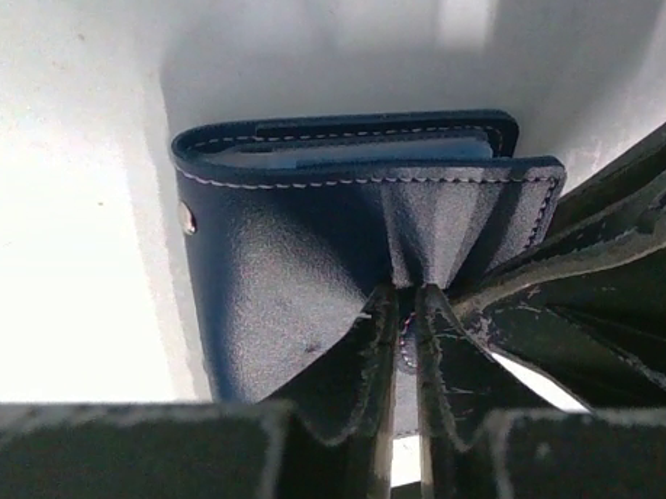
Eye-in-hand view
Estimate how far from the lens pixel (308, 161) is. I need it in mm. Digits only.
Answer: 127
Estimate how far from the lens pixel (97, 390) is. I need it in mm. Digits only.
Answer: 177
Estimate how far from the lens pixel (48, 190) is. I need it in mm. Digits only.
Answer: 131
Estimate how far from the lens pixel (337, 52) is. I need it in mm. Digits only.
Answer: 120
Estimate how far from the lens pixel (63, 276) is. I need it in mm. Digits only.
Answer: 147
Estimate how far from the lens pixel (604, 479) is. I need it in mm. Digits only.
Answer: 31
